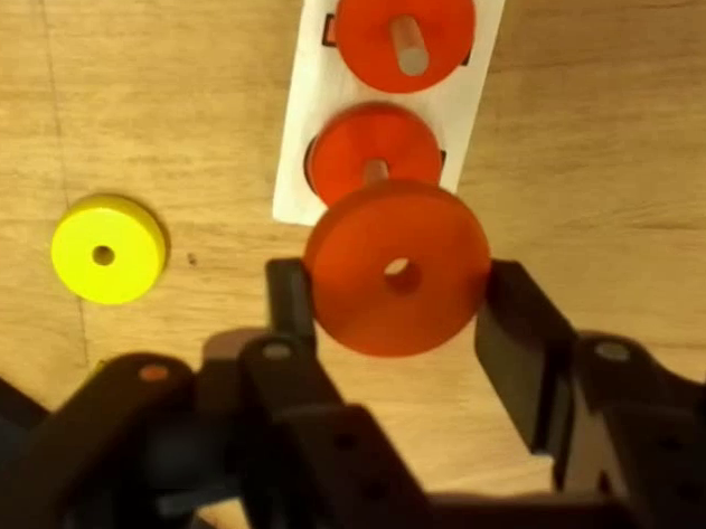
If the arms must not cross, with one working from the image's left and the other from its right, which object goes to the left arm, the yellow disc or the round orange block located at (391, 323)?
the yellow disc
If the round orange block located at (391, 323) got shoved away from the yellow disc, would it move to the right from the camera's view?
yes
